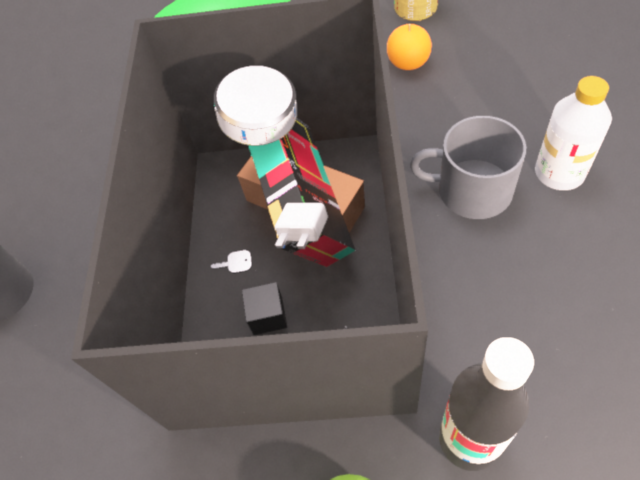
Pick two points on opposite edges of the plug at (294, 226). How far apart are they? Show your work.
Real size ≈ 4.5 cm
Endpoints: (275, 226), (323, 226)
Size in the image = 323 - 275 = 48 px
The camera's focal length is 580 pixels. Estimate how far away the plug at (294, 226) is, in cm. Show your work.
Distance = focal length × real size / size in the image = 580 × 4.5 / 48 = 54.4 cm
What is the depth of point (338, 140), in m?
0.79
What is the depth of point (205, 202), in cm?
76.1
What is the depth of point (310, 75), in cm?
69.5
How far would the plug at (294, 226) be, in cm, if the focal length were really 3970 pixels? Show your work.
Distance = focal length × real size / size in the image = 3970 × 4.5 / 48 = 372.2 cm
